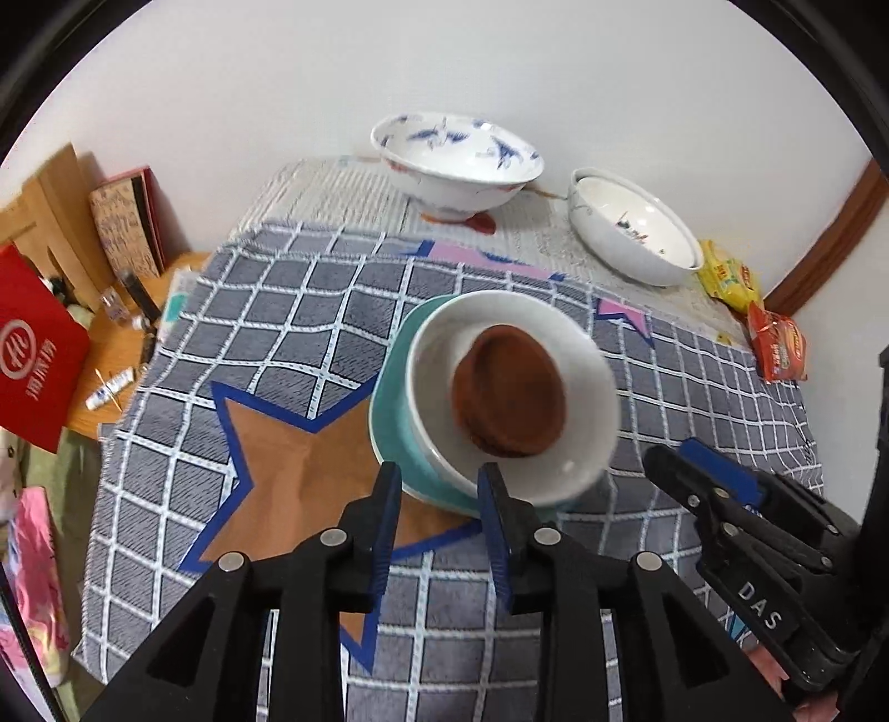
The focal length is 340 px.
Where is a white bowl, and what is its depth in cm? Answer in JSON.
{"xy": [584, 389], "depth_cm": 19.4}
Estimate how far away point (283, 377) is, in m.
0.204
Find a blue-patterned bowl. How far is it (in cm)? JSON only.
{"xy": [456, 161], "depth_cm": 35.7}
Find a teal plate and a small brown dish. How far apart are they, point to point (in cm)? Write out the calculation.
Teal plate: pixel (389, 428), depth ≈ 18.9 cm
Small brown dish: pixel (509, 389), depth ≈ 18.1 cm
Offset across the image ≈ 6.9 cm
Depth offset = 18.9 − 18.1 = 0.8 cm
Distance = √(offset across the image² + depth offset²) = √(6.9² + 0.8²) = 6.9 cm
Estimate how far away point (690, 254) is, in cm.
32.8
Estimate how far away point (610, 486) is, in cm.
21.3
